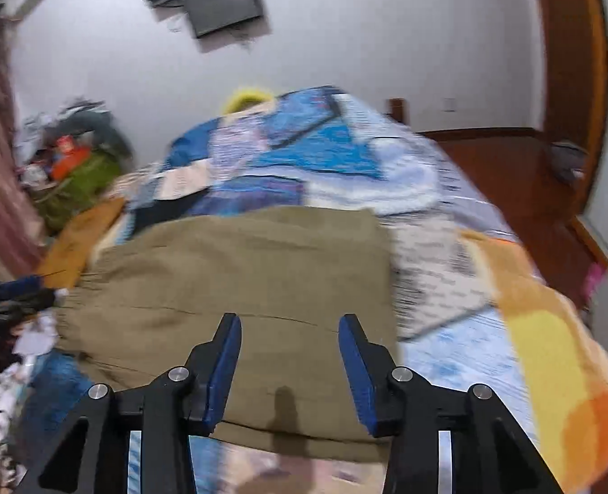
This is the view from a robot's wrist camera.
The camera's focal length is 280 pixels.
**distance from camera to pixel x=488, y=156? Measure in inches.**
56.6 in or so.

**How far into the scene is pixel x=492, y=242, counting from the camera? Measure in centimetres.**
Close to 31.6 cm.

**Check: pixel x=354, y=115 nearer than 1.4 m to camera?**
yep

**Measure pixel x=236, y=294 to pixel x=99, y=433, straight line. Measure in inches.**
Looks like 7.2 in.

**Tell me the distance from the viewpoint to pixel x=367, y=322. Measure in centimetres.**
Roughly 23.4 cm.

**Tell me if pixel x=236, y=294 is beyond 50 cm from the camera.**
nope

